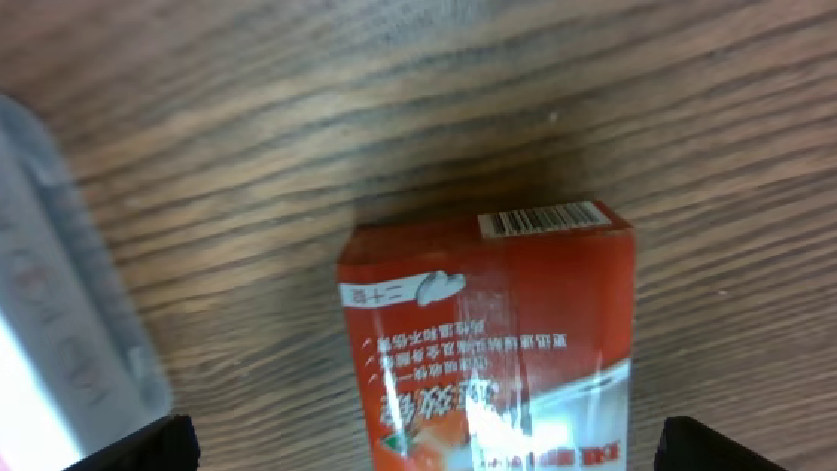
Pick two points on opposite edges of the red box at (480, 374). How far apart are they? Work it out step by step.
Physical span ≈ 6.7 cm
Endpoints: (359, 387), (628, 360)
Apparent span = √((628 - 359)² + (387 - 360)²) = 270 px
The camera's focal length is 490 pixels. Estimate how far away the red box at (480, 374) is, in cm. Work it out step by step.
Distance = focal length × physical span / apparent span = 490 × 6.7 / 270 = 12.2 cm
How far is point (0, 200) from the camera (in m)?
0.119
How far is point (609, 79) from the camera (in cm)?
12.8
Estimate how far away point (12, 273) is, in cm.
11.5
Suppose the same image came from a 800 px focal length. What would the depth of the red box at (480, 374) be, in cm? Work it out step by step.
Distance = focal length × physical span / apparent span = 800 × 6.7 / 270 = 19.9 cm
